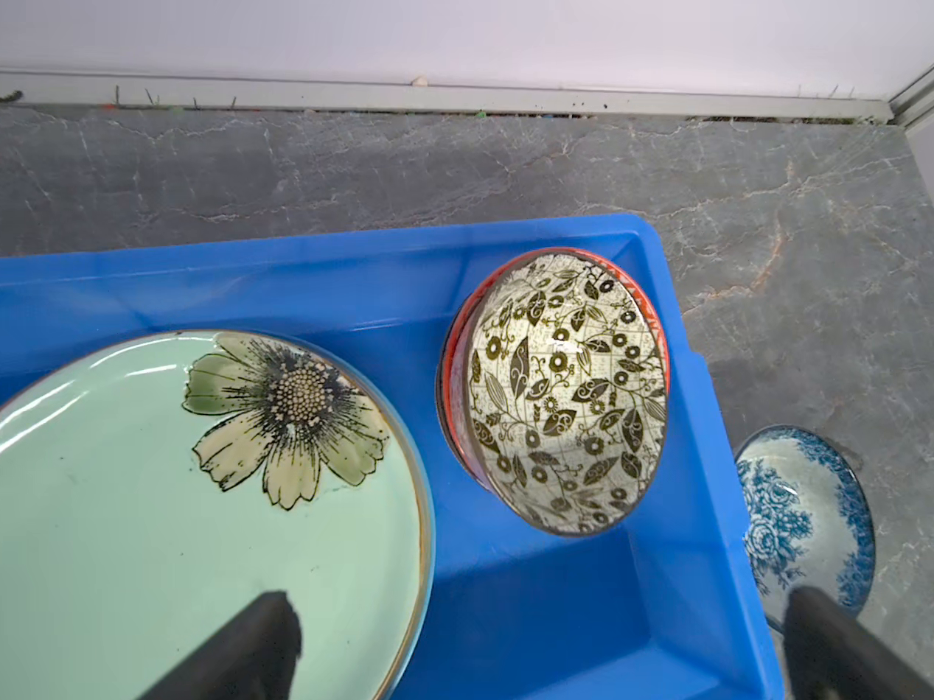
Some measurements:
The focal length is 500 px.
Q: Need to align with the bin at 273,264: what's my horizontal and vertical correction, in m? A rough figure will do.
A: 0.11 m to the left, 0.02 m up
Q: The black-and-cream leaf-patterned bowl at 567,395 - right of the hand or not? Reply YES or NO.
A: YES
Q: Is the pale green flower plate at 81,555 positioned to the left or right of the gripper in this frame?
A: Left
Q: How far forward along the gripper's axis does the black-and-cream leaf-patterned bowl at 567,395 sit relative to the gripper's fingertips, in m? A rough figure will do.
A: 0.17 m
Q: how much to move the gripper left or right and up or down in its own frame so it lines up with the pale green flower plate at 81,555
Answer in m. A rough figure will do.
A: 0.19 m to the left, 0.09 m down
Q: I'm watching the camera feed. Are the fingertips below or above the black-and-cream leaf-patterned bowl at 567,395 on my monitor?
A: Below
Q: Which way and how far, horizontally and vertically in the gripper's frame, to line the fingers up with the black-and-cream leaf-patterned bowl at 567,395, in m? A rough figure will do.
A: 0.02 m to the right, 0.06 m down
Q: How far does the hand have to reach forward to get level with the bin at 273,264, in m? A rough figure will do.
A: 0.15 m
